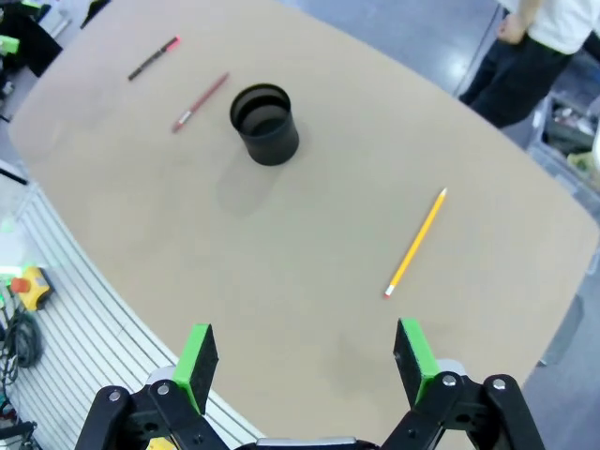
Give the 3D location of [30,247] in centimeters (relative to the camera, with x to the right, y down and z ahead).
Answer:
(-70.3, 3.8, 68.7)

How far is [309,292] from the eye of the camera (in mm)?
470

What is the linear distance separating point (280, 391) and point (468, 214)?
1.233 ft

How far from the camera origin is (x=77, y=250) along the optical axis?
0.668 m

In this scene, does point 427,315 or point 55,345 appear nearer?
point 427,315

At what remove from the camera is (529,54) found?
65.3 centimetres

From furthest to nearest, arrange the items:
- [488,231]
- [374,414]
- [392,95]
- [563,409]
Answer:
[563,409] > [392,95] > [488,231] > [374,414]

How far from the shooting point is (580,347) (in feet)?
3.916

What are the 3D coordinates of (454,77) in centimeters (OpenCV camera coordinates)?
(79.8, -80.7, 152.1)

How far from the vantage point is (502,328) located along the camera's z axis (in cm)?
42.8

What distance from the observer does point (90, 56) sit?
611 millimetres

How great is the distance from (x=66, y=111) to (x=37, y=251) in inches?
14.29

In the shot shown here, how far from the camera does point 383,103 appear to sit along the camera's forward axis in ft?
1.678

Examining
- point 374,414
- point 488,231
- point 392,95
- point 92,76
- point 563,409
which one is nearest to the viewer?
point 374,414

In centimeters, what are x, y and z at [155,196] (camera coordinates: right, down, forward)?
(-23.9, -5.9, 52.2)

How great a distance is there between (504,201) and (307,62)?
0.399m

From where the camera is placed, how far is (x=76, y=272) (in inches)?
25.92

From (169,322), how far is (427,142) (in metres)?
0.484

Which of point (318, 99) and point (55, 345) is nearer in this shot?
point (318, 99)

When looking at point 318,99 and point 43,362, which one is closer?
point 318,99

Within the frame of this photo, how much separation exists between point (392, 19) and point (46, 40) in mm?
1940

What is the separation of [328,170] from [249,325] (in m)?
0.254

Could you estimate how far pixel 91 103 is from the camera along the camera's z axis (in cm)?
57.9
